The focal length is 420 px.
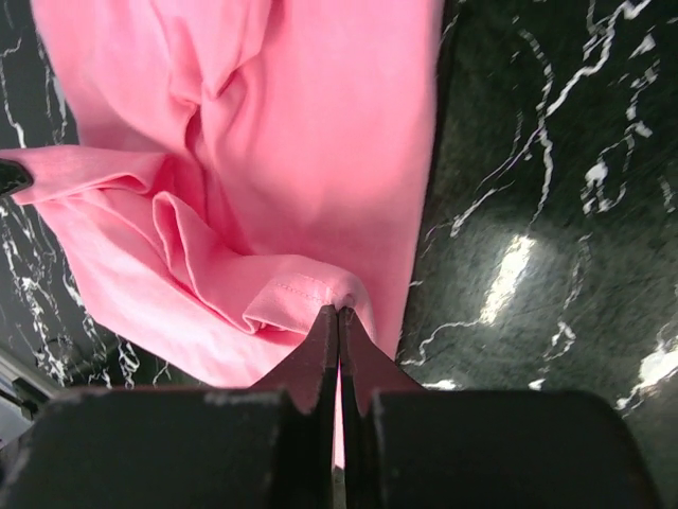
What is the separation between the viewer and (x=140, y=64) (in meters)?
0.221

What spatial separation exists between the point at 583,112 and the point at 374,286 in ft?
0.369

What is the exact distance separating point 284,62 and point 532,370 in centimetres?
18.3

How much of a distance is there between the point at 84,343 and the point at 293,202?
1.103ft

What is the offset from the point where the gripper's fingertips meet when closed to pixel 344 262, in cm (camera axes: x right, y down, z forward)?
(0.3, -1.8, 5.7)

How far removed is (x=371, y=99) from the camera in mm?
171

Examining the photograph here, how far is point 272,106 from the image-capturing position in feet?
0.638

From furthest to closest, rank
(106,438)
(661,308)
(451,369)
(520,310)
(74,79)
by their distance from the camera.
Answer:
(74,79) > (451,369) > (520,310) > (661,308) > (106,438)

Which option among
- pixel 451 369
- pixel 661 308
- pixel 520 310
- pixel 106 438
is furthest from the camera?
pixel 451 369

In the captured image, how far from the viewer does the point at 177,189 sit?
240 millimetres

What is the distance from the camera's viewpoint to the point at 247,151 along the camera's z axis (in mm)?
210

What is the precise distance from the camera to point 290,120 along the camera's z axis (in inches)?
7.58

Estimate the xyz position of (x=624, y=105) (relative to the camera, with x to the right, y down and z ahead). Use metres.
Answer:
(0.096, -0.052, 0.139)

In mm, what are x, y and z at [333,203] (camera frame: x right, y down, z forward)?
(-5, -27, 199)

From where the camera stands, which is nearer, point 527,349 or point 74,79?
point 527,349

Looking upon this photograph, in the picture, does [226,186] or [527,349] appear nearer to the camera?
[527,349]

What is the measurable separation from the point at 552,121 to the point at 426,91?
0.157ft

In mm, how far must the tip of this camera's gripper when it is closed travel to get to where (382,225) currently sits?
59

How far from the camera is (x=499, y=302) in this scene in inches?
7.50

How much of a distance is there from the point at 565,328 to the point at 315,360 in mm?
137

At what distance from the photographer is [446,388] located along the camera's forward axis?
0.226m

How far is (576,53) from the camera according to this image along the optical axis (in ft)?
0.458

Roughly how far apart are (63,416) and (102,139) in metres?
0.267

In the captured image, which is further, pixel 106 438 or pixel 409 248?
pixel 409 248

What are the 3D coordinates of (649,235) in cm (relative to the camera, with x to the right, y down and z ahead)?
(11.3, -0.9, 15.2)

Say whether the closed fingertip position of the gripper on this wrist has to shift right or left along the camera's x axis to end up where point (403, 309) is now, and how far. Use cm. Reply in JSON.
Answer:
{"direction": "right", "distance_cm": 3.2}

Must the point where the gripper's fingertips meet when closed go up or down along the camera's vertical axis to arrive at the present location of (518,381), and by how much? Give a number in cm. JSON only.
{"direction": "down", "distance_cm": 4.1}
